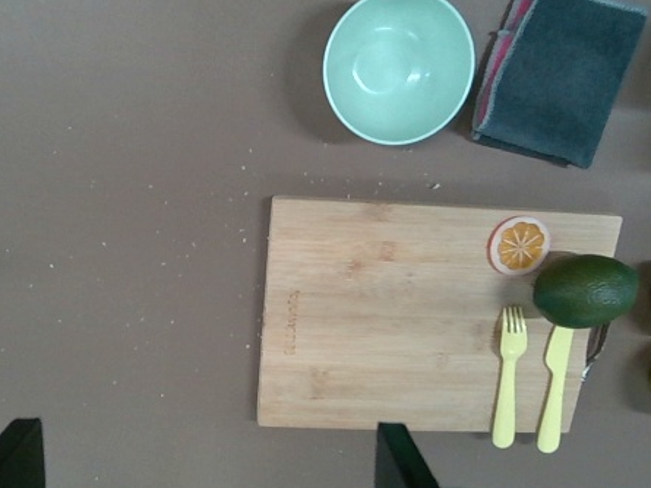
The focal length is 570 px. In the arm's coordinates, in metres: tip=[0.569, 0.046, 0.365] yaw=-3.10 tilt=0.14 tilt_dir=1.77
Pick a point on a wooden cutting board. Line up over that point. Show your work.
Wooden cutting board: at (386, 297)
Going straight down, the gripper lands at: (225, 194)
Offset right in the picture ≈ 0.150 m
Offset up in the picture ≈ -0.100 m
Picture right, in the arm's axes = (cos(yaw), sin(yaw)) = (cos(-3.10), sin(-3.10)) = (-0.999, -0.042)
Picture up, in the arm's axes = (-sin(yaw), cos(yaw)) = (0.042, -0.999)
Move = offset right × picture right + offset up × picture up = 0.150 × (-0.999, -0.042) + (-0.100) × (0.042, -0.999) = (-0.154, 0.094) m
Target = tip + move = (0.569, 0.046) + (-0.154, 0.094) = (0.415, 0.140) m
Distance to move = √((-0.154)² + 0.094²) = 0.180 m
Lined up before the move (within 0.02 m)? 0.180 ≥ 0.02, so no
